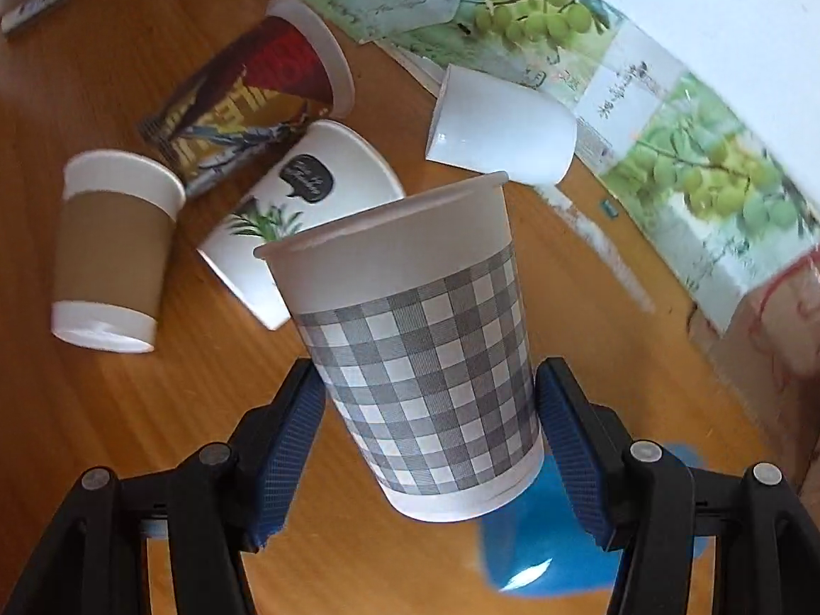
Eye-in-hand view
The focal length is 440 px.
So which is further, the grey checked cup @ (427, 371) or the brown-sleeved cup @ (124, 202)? the brown-sleeved cup
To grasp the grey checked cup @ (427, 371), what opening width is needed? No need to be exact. 5 cm
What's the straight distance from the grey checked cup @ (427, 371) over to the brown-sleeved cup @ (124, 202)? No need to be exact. 16 cm
